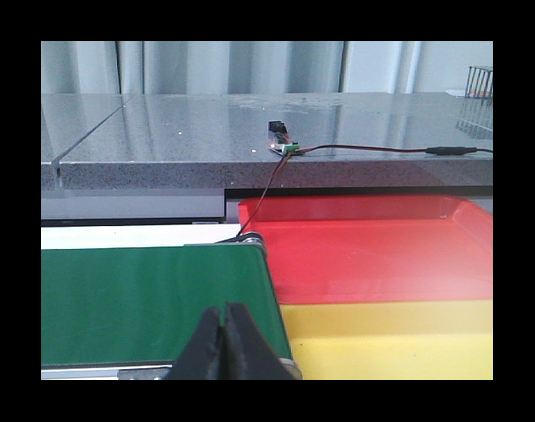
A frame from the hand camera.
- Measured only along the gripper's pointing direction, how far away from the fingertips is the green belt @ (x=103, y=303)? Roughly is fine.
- 17 cm
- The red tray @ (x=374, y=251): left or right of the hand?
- right
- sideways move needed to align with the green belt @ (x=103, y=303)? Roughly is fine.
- left: 9 cm
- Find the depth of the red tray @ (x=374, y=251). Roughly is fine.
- 51 cm
